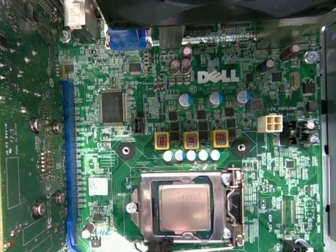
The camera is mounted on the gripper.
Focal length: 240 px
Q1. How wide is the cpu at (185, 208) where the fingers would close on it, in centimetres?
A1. roughly 3.2 centimetres

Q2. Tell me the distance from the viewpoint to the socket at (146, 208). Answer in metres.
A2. 0.156 metres, roughly.

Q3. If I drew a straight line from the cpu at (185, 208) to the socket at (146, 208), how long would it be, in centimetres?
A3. That's roughly 2.5 centimetres.

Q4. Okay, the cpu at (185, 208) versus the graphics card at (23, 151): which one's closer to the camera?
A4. The graphics card is the nearer one.

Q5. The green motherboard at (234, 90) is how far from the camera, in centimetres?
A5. It's about 15.4 centimetres away.

